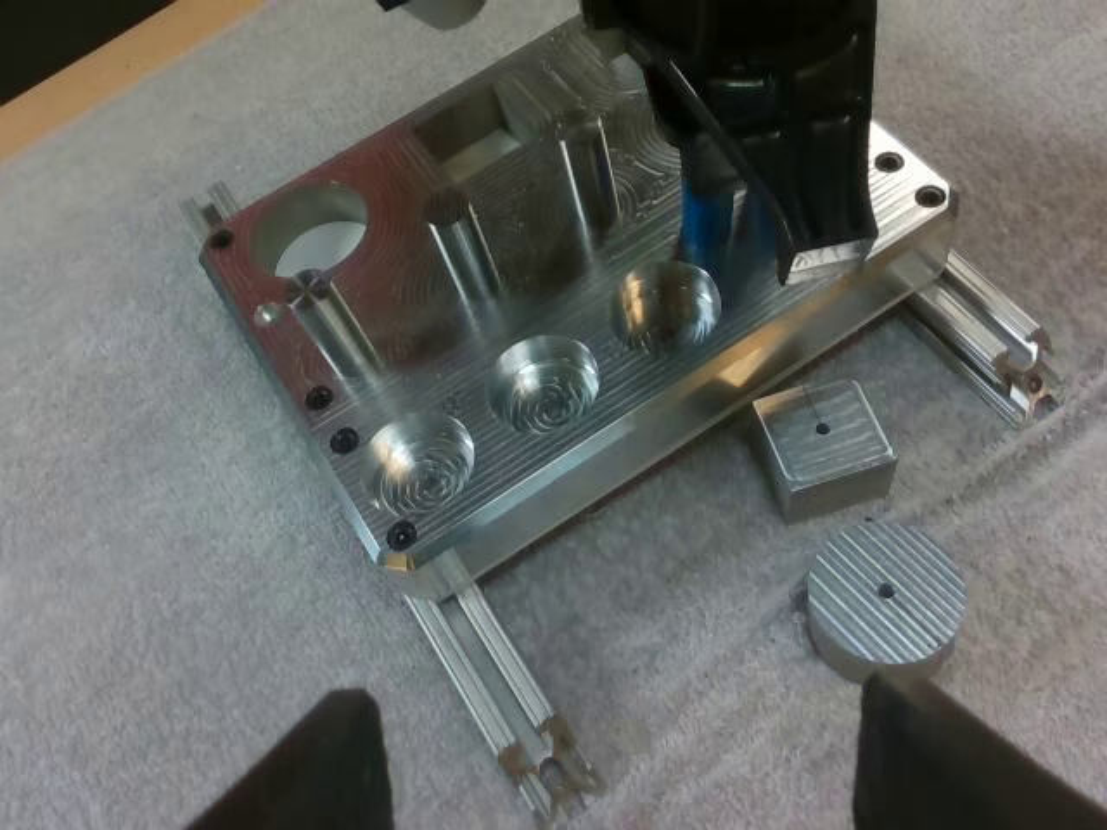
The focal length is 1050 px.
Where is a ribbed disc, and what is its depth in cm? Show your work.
Position in the image: (886, 592)
Edge pixels: (807, 604), (965, 598)
Size in the image = sqrt((965 - 807)**2 + (604 - 598)**2) = 158 px
Real size ~ 4.9 cm
Distance = focal length * real size / size in the image = 1050 * 4.9 / 158 = 32.6 cm
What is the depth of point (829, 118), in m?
0.249
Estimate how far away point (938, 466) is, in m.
0.393
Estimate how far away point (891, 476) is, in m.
0.376
